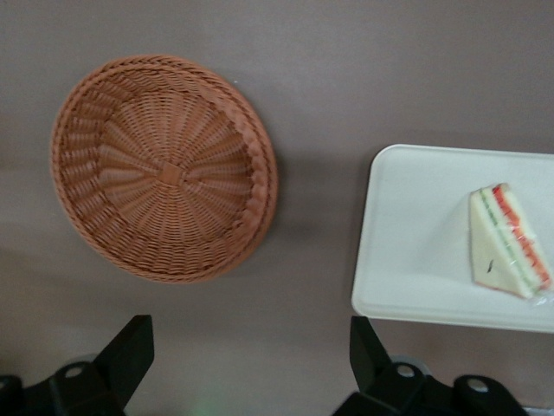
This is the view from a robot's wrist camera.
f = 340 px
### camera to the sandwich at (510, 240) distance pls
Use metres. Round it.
0.42 meters

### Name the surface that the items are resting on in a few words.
A plain, smooth grey surface.

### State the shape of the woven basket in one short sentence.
The woven basket is round.

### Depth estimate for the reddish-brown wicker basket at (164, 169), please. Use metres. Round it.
0.46 meters

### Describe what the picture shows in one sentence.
A round woven basket and a white tray holding a wedge-shaped sandwich sit on a plain grey surface, with two black gripper fingers at the bottom edge.

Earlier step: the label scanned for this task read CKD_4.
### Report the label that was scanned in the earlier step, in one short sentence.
The scanned label was CKD_4.

